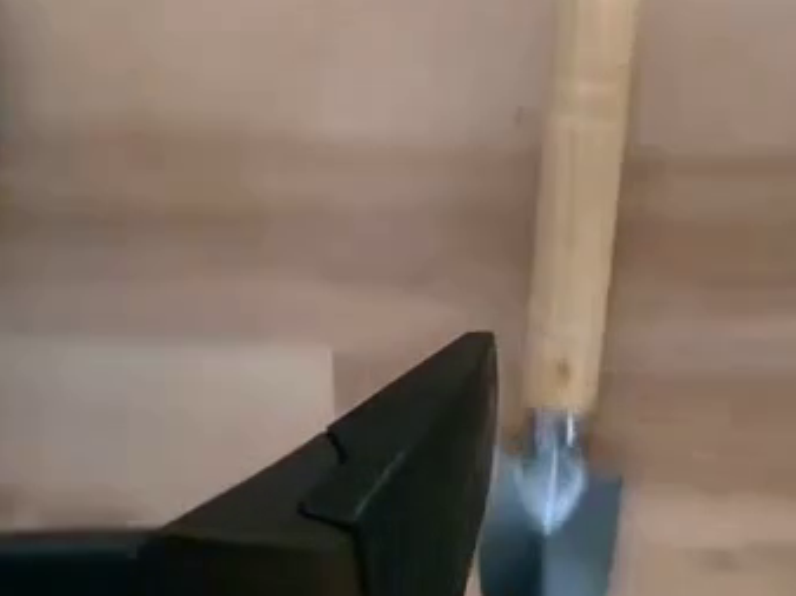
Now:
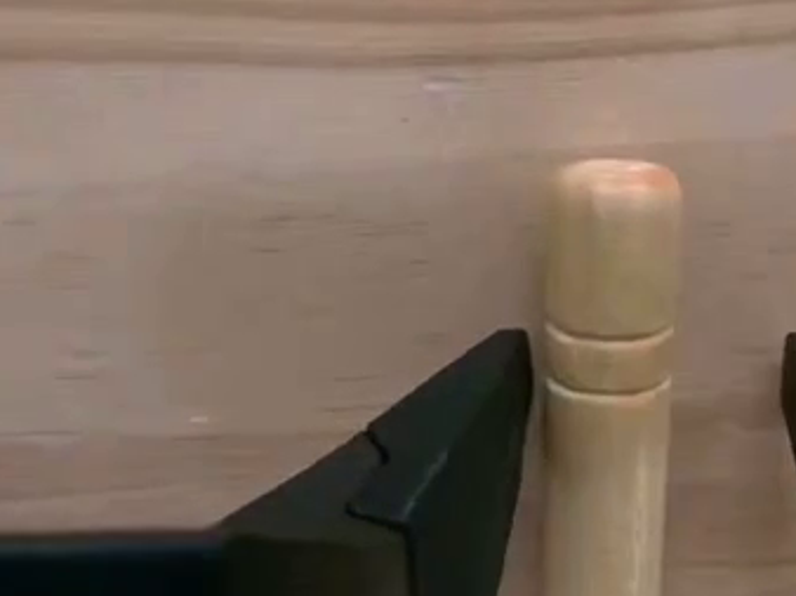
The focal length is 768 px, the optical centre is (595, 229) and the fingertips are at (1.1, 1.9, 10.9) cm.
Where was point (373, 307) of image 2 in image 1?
[445, 64]
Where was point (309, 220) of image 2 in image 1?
[409, 6]
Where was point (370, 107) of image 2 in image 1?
out of view
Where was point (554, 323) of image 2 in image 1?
[554, 70]
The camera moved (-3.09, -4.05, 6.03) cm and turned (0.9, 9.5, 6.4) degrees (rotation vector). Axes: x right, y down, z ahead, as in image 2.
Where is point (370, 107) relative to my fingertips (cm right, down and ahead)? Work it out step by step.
In image 1: out of view, so can't triangulate
Depth ≈ 9.2 cm
Right of the camera = (x - centre x) * depth / focal length = (370 - 595) * 9.2 / 768 = -2.7 cm
Down from the camera = (y - centre y) * depth / focal length = (107 - 229) * 9.2 / 768 = -1.5 cm
Offset = (right, down, depth) - fingertips = (-2.7, -1.5, 9.2) - (1.1, 1.9, 10.9) = (-3.8, -3.4, -1.7) cm
Between the fingers? no
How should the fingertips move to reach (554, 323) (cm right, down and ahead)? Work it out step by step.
In image 1: (554, 70)
Lens distortion: small
With the camera's turn undone = (554, 70) rotated by (-0.9, -9.5, -6.4) degrees = (407, 92)
Shift in y = 92 - 323 = -231 px
Pixels from centre = 92 - 229 = -137 px
Depth = (focal length * move down - pixels from centre * move ahead) / shift = (768 * (-4.05) - (-137) * 6.03) / (-231) = (-3110.4 - (-826.11)) / (-231) = -2284.29 / (-231) = 9.9 cm
Right of the camera = (x - centre x) * depth / focal length = (554 - 595) * 9.9 / 768 = -0.5 cm
Down from the camera = (y - centre y) * depth / focal length = (323 - 229) * 9.9 / 768 = 1.2 cm
Offset = (right, down, depth) - fingertips = (-0.5, 1.2, 9.9) - (1.1, 1.9, 10.9) = (-1.6, -0.7, -1.0) cm
Between the fingers? yes
